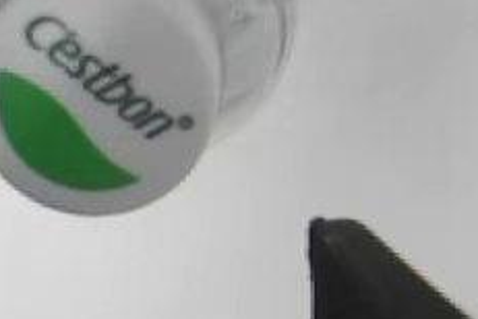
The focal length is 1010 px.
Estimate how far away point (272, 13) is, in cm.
18.0
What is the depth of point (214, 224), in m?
0.308
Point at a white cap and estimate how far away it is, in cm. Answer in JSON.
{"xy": [94, 75], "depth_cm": 12.8}
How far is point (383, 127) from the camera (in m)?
0.296
